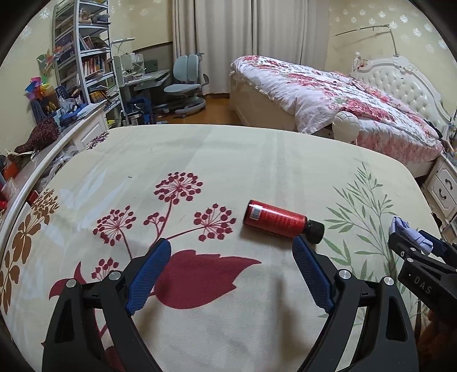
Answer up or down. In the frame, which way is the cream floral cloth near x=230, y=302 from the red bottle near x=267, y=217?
down
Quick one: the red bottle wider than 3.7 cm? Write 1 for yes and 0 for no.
0
